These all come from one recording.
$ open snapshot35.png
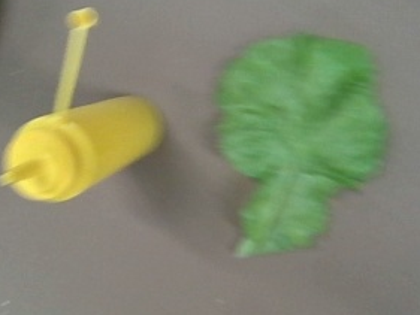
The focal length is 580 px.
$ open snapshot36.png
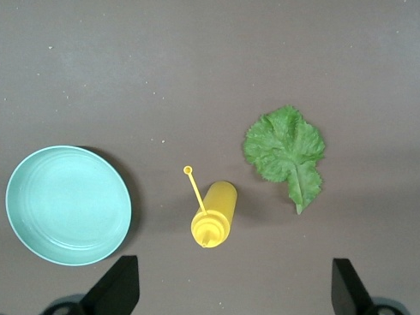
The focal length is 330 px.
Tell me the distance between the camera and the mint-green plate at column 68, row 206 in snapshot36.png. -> 54.3 cm
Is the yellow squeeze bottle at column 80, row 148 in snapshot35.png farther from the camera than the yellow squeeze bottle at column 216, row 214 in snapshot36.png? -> no
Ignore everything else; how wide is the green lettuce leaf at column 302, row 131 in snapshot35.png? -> 11.1 cm
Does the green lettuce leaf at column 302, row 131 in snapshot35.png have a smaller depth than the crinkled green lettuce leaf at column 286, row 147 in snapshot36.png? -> yes
